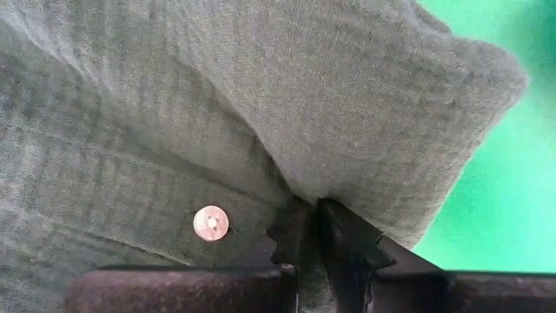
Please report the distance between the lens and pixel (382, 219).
100mm
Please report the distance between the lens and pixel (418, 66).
92mm
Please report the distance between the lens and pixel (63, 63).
103mm
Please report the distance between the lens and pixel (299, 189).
104mm
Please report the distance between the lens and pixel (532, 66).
85mm
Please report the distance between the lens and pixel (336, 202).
97mm
